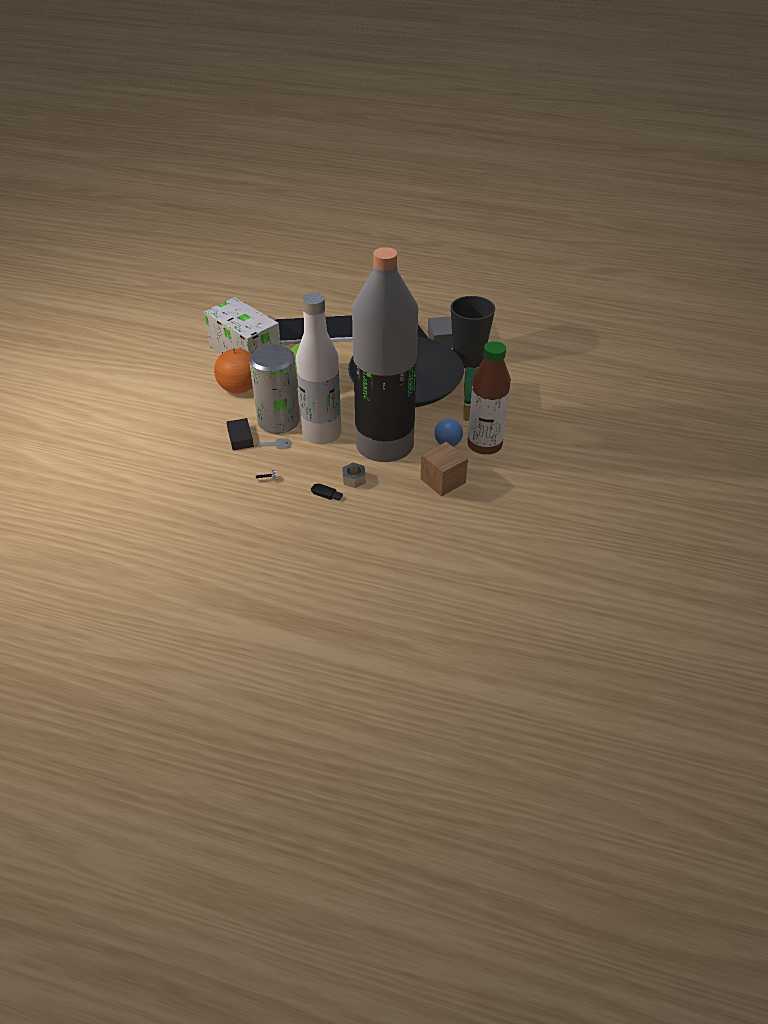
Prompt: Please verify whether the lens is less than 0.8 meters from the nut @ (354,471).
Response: no

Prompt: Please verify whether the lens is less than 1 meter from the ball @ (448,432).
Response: no

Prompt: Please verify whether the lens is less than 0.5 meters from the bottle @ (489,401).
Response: no

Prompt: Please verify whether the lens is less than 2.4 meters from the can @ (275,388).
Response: yes

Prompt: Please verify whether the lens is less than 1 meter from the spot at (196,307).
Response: no

